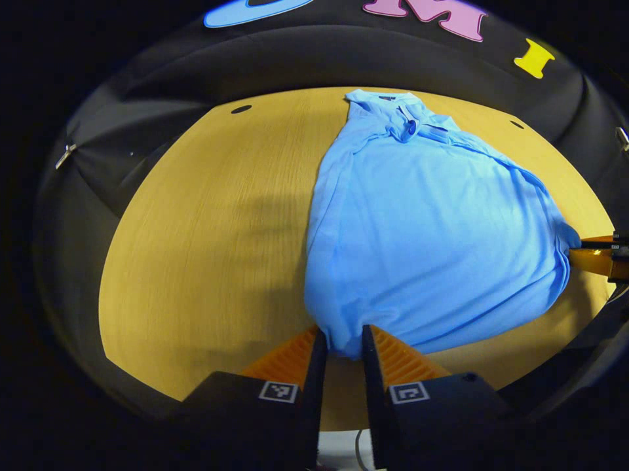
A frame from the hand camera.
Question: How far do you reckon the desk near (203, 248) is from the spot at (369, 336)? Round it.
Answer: The 3D distance between the desk near (203, 248) and the spot at (369, 336) comes to 17 cm.

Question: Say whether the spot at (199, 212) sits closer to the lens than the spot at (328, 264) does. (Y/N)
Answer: N

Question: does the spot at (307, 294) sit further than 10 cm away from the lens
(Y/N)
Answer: Y

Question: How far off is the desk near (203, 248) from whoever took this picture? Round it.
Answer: The range from the camera to the desk near (203, 248) is 19 cm.

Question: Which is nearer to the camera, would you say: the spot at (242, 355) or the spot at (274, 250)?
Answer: Of the spot at (242, 355) and the spot at (274, 250), the camera is closer to the spot at (242, 355).

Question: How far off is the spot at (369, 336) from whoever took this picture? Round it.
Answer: The distance from the camera to the spot at (369, 336) comes out to 11 cm.

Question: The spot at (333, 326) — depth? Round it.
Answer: As far as I can tell, the spot at (333, 326) is 13 cm from the camera.

